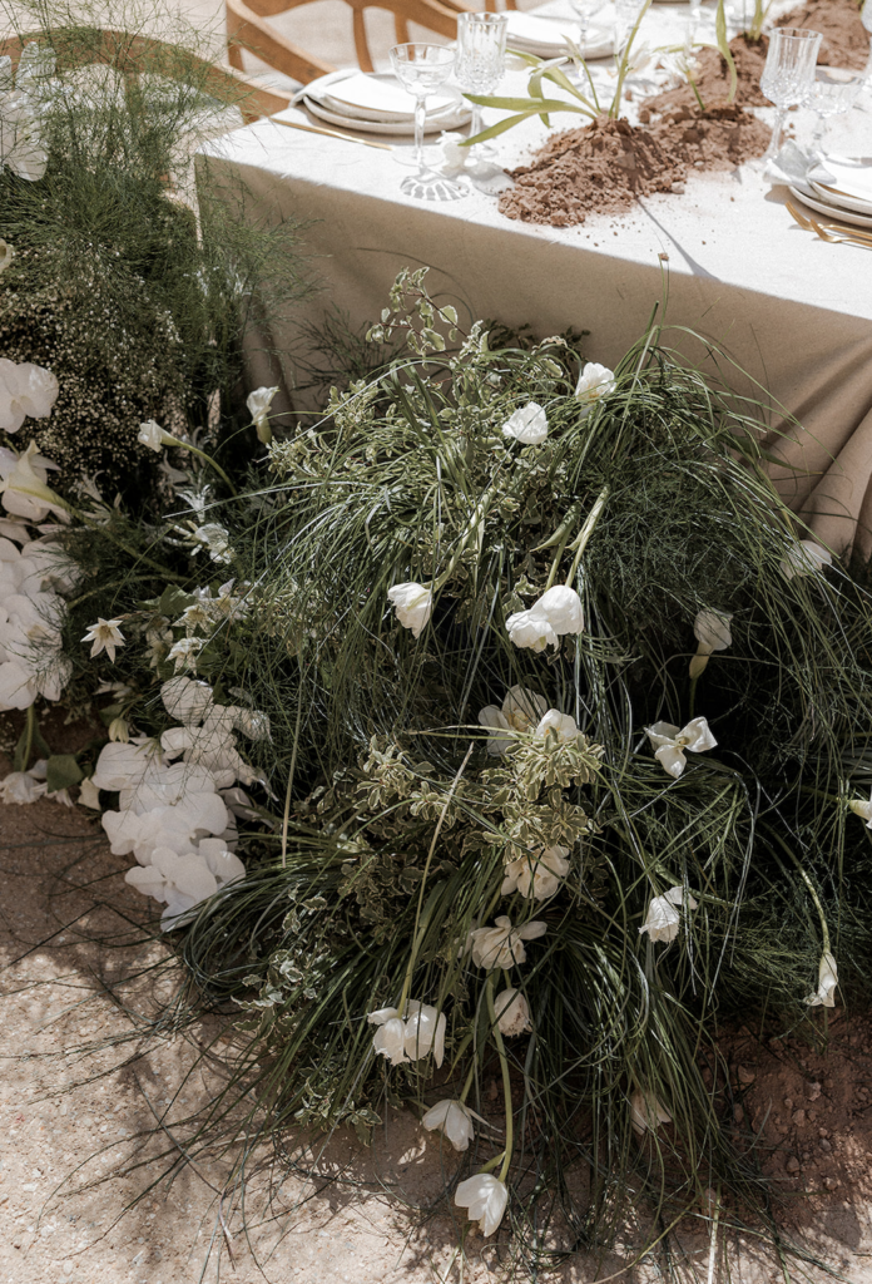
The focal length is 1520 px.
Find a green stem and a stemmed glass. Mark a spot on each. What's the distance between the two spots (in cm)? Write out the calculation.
Green stem: at (504, 1075), depth ≈ 155.3 cm
Stemmed glass: at (422, 84), depth ≈ 200.3 cm
Gap across the image ≈ 117.8 cm
Depth gap = 200.3 - 155.3 = 45.0 cm
Distance = √(gap across the image² + depth gap²) = √(117.8² + 45.0²) = 126.1 cm
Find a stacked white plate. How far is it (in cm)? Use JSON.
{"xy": [380, 104], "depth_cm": 215.3}
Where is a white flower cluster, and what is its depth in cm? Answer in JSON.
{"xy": [179, 799], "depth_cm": 184.1}
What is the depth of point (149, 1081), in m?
1.737
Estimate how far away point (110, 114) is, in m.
1.874
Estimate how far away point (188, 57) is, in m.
1.950
